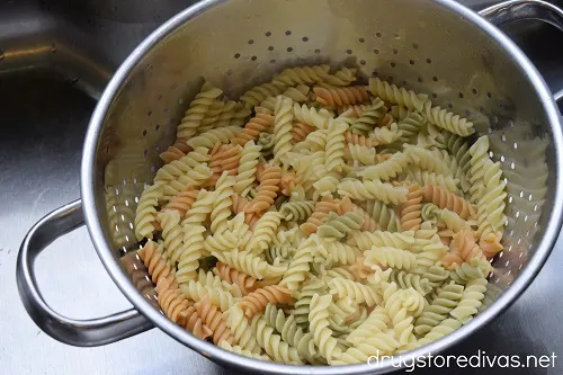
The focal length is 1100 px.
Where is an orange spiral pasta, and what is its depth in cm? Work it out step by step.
Location: (265, 298)
Opposite edges: (241, 306), (291, 292)
Apparent size = √((291 - 241)² + (306 - 292)²) = 52 px
Real size ≈ 3.0 cm
Distance from the camera = focal length × real size / apparent size = 1100 × 3.0 / 52 = 63.5 cm
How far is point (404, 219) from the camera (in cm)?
67.2
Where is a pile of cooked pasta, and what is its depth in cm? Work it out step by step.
Location: (321, 221)
Opposite edges: (135, 224), (503, 214)
Apparent size = √((503 - 135)² + (224 - 214)²) = 368 px
Real size ≈ 22.4 cm
Distance from the camera = focal length × real size / apparent size = 1100 × 22.4 / 368 = 67.0 cm
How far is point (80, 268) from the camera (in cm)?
73.0
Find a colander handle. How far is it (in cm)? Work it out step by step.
Location: (48, 314)
Opposite edges: (32, 228), (100, 344)
Apparent size = √((100 - 32)² + (344 - 228)²) = 134 px
Real size ≈ 7.2 cm
Distance from the camera = focal length × real size / apparent size = 1100 × 7.2 / 134 = 59.1 cm
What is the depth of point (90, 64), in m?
0.793
